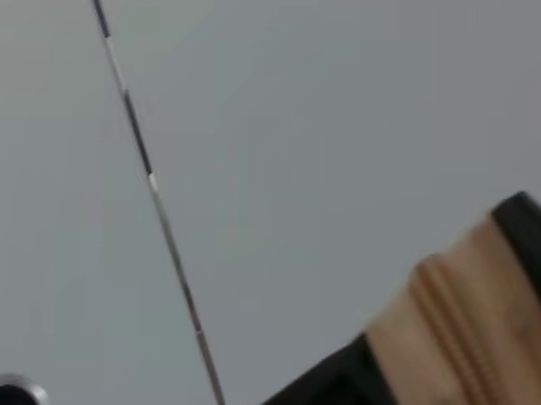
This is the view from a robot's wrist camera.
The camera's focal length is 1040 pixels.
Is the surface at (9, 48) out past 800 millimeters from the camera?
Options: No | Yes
No
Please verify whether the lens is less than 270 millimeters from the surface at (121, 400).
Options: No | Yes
No
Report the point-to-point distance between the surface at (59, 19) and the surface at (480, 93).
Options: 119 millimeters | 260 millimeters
260 millimeters
